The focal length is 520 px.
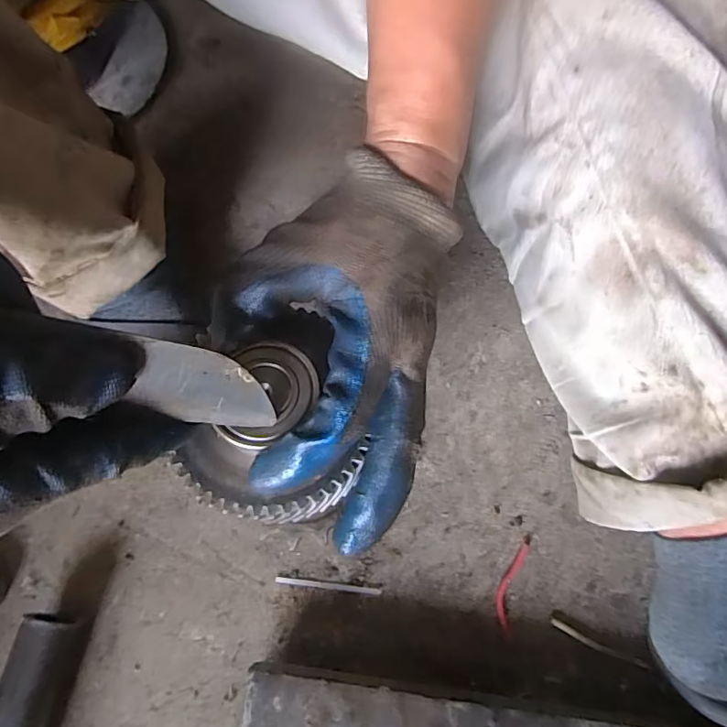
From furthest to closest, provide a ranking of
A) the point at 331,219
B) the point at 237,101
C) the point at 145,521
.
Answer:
the point at 237,101 > the point at 145,521 > the point at 331,219

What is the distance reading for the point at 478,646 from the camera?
0.327 metres

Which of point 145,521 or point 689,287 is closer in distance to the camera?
point 689,287

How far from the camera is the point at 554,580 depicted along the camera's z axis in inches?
13.61

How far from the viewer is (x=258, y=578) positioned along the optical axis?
347 millimetres

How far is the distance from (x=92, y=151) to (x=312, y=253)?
15.4cm

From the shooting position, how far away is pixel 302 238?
0.225 m

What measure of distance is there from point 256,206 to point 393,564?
0.314 meters

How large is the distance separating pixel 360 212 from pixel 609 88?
140mm

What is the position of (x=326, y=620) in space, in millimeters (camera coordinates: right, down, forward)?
(-24, 166, 335)

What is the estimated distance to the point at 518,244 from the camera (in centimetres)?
31.3

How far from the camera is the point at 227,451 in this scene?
9.26 inches

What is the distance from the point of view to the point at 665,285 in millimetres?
250

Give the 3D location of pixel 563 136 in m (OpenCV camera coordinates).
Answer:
(0.102, -0.115, 0.265)

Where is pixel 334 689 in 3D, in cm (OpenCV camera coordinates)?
(-1.6, 18.4, 29.3)

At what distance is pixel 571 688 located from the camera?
31.5cm

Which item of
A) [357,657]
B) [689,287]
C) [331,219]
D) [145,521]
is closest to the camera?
[331,219]

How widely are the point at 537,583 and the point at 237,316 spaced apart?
0.876 ft

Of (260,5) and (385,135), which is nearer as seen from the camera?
(385,135)

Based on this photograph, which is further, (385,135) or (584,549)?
(584,549)

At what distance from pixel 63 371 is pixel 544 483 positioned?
0.316 meters

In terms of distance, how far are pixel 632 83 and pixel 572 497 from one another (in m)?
0.255

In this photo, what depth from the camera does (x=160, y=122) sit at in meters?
0.490
